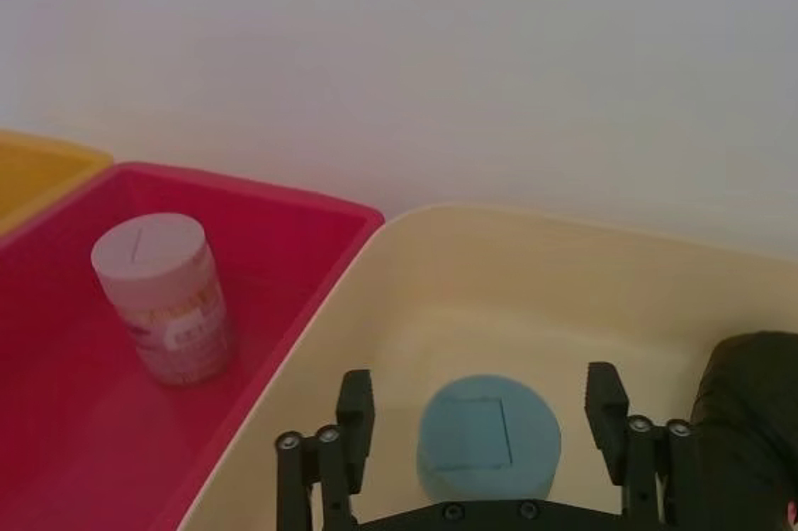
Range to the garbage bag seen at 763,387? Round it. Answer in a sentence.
It's roughly 11 in from the lens.
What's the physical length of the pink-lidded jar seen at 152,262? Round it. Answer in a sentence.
I'd guess 4 in.
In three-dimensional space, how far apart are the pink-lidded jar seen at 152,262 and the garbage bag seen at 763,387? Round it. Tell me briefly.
Around 12 in, point to point.
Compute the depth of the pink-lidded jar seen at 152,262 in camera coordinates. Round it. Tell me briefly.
Roughly 10 in from the viewpoint.
